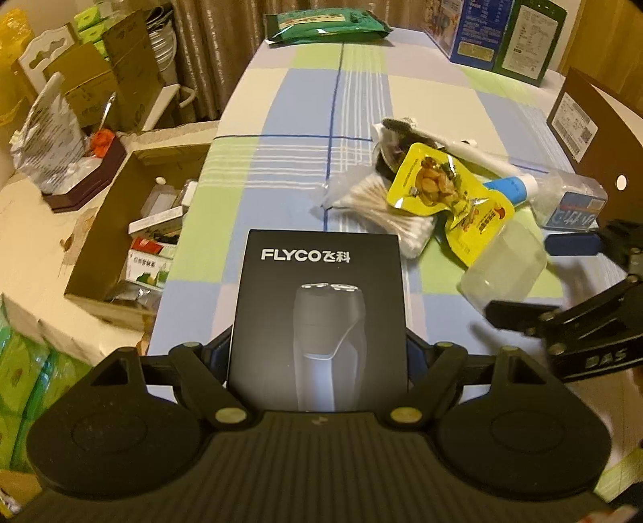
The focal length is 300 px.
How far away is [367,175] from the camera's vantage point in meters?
0.247

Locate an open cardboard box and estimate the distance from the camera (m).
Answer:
(120, 225), 0.493 m

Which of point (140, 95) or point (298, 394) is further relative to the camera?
point (140, 95)

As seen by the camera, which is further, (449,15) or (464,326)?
(449,15)

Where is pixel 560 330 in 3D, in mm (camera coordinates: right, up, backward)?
(119, -36, -109)

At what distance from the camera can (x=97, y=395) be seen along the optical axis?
5.6 cm

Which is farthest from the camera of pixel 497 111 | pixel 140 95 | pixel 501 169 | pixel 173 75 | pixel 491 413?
pixel 173 75

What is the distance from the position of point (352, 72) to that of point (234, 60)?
4.077 feet

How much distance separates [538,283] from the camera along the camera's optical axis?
0.209 meters

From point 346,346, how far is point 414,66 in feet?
1.529

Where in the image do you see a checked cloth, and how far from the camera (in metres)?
(305, 105), 0.325 metres

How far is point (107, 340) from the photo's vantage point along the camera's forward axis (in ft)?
1.434

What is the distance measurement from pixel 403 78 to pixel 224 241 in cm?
34.9

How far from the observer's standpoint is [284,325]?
0.127 m

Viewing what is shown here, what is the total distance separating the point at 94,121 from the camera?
0.688 m

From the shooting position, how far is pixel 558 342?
0.360ft

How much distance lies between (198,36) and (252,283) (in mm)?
1529

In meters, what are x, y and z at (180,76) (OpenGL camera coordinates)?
(-0.721, 0.943, -1.233)

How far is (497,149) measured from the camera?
29.9 cm

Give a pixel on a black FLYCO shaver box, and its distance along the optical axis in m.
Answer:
(319, 317), 0.129 m

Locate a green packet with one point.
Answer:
(325, 20)
